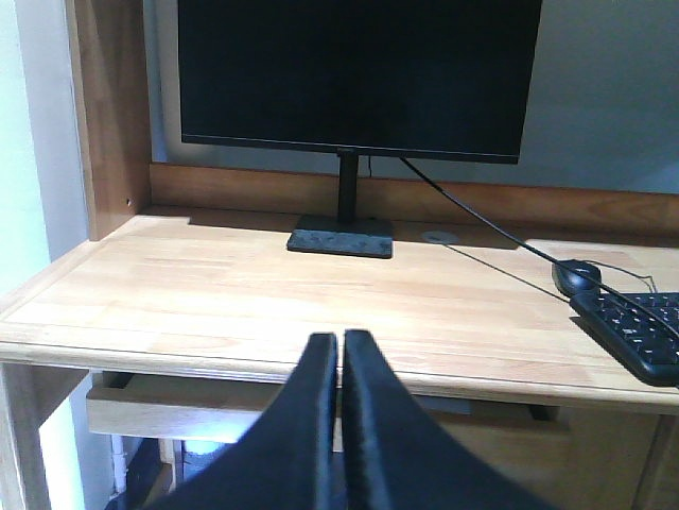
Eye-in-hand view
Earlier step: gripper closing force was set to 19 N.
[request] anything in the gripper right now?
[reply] No, the gripper doesn't appear to be holding anything.
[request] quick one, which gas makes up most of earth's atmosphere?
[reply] Nitrogen makes up most of Earth's atmosphere.
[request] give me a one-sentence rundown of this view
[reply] A light wooden desk holds a black monitor with a blank screen, plus a black mouse and keyboard at the right, with dark gripper fingers in the foreground.
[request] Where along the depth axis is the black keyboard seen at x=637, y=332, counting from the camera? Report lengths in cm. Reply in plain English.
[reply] It's roughly 61.4 cm from the lens.
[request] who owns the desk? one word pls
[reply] Unknown
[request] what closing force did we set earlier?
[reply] The closing force was set to 19 N.
